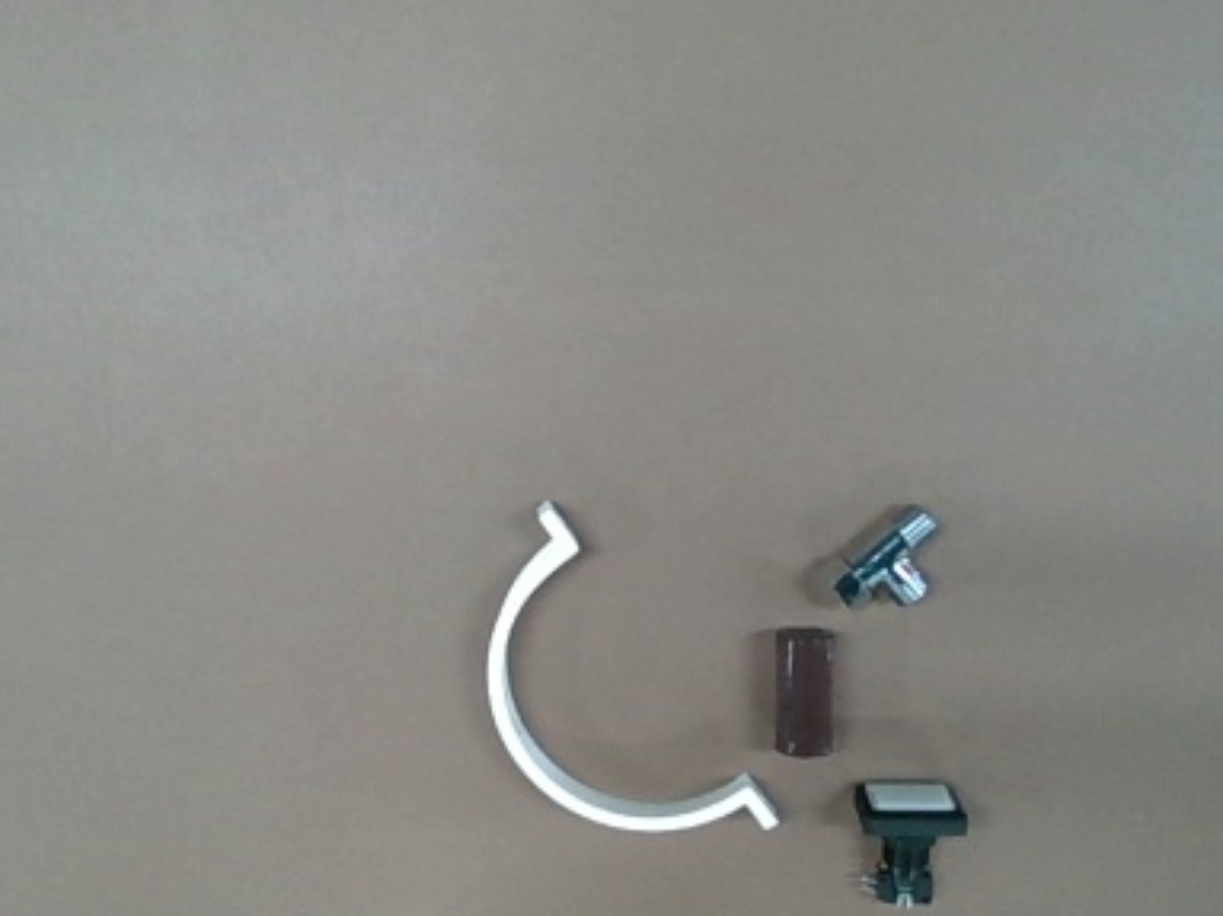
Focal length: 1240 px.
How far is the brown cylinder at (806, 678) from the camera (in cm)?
62.0
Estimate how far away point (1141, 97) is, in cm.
57.6
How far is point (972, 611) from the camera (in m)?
0.622
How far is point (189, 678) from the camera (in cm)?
66.2
